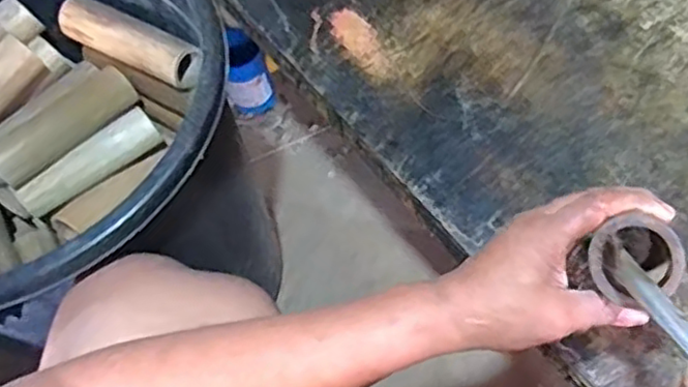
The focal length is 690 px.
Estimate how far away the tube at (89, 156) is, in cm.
84.9
